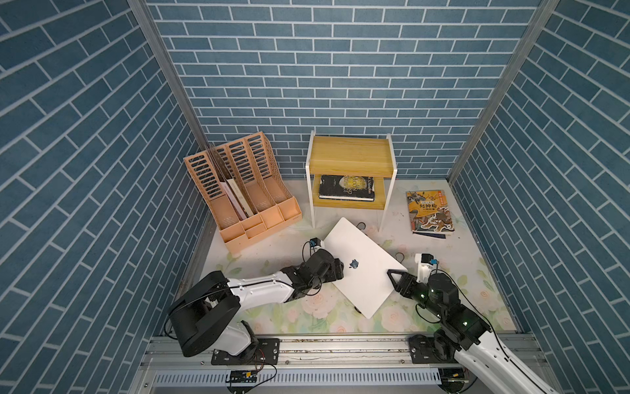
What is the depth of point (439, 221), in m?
1.042
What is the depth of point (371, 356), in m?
0.746
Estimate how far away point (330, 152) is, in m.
0.861
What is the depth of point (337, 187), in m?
0.960
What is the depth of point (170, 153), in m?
0.865
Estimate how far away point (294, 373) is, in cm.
71.6
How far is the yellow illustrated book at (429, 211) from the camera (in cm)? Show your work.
Actual size ≈ 17.2 cm
Endpoints: (409, 213), (449, 209)
Size in pixels = √((449 − 409)² + (213 − 209)²) = 40 px
Focal length ≈ 240 px
Depth = focal length × actual size ÷ size in pixels = 240 × 17.2 ÷ 40 = 103.2 cm
